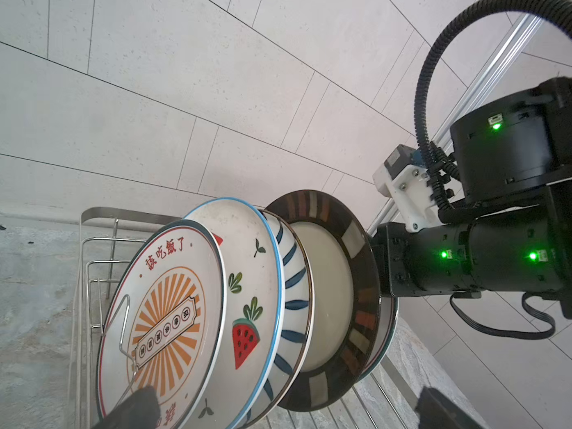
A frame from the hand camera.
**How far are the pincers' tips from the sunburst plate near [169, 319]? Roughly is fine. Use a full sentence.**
The distance separating the sunburst plate near [169, 319] from the fingertips is 18 centimetres.

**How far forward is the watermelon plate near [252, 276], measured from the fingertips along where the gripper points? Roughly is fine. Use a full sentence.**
The gripper's remaining advance to be level with the watermelon plate near [252, 276] is 14 centimetres.

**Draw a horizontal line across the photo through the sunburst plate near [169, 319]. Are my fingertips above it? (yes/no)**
No.

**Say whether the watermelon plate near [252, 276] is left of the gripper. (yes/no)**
Yes

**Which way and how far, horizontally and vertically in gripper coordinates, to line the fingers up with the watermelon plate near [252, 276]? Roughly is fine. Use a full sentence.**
The sideways and vertical offset from the gripper's axis to the watermelon plate near [252, 276] is 3 centimetres left and 4 centimetres down.

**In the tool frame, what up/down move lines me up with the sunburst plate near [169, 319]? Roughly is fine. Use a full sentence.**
The up/down move of the end effector in its own frame that lines it up with the sunburst plate near [169, 319] is 8 centimetres down.

